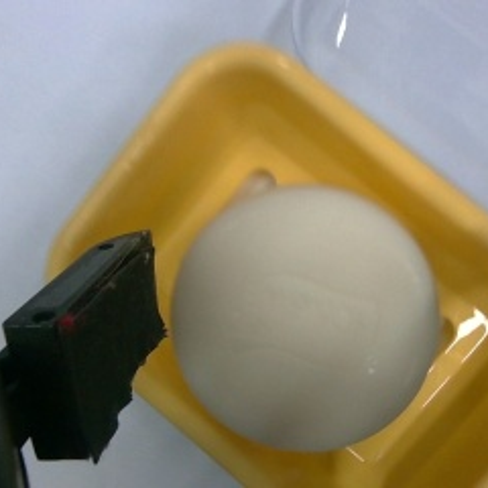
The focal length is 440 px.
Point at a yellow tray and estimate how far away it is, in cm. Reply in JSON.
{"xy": [249, 118], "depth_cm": 13.1}
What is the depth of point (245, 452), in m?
0.12
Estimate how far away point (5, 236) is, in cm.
15.7
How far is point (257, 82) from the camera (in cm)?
11.5
